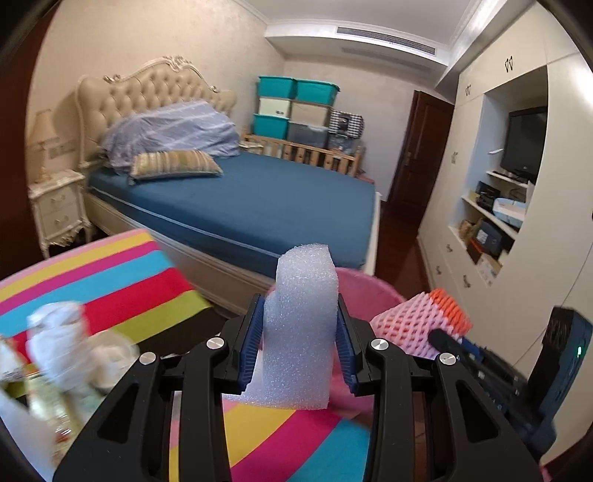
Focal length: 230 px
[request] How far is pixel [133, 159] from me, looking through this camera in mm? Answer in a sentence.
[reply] The image puts pixel [133, 159] at a depth of 1071 millimeters.
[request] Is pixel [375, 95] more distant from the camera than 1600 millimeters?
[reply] Yes
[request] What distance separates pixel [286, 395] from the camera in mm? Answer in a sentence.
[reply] Measured from the camera, pixel [286, 395] is 107 millimeters away.
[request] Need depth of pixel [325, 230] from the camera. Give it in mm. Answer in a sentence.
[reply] From the lens, pixel [325, 230] is about 906 millimeters away.
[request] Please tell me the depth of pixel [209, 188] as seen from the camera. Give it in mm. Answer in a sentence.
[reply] From the lens, pixel [209, 188] is about 1078 millimeters away.
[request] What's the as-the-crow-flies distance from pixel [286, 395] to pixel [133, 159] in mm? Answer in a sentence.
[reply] From pixel [286, 395] to pixel [133, 159] it is 1524 millimeters.
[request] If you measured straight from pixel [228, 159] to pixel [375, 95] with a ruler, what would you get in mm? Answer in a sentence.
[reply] Measured point to point, pixel [228, 159] and pixel [375, 95] are 2845 millimeters apart.
